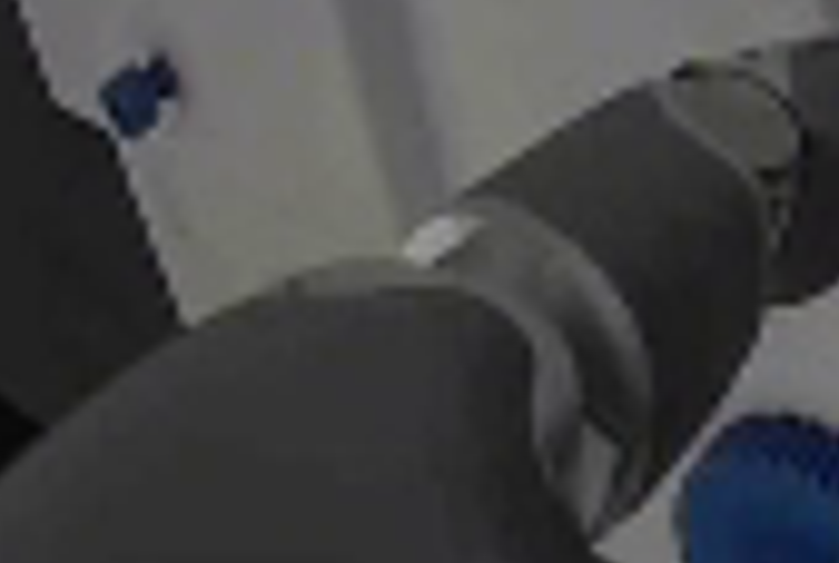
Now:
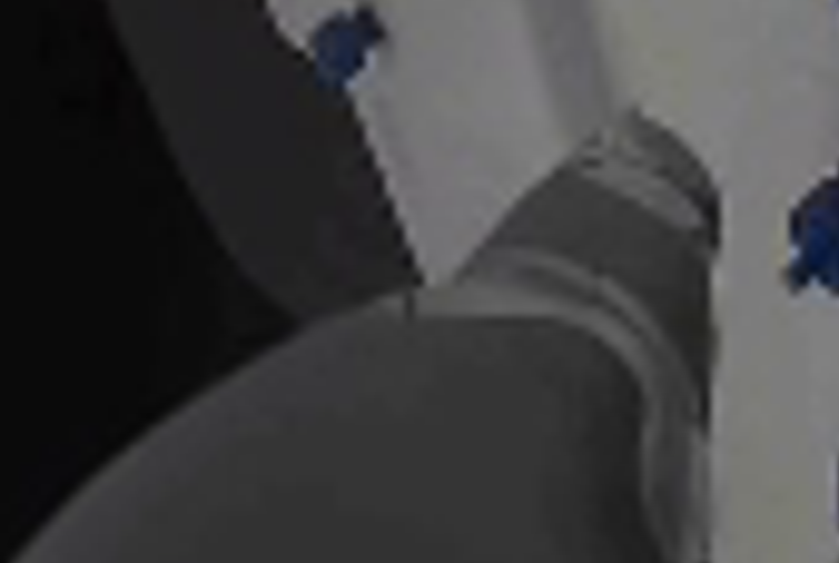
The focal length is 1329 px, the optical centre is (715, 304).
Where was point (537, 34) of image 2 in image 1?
[357, 65]
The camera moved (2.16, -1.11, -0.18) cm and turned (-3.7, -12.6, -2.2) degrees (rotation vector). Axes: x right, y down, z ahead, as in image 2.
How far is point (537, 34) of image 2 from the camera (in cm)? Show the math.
Match in image 1: (357, 65)
Lens distortion: too large to triangulate
Depth ≈ 23.8 cm
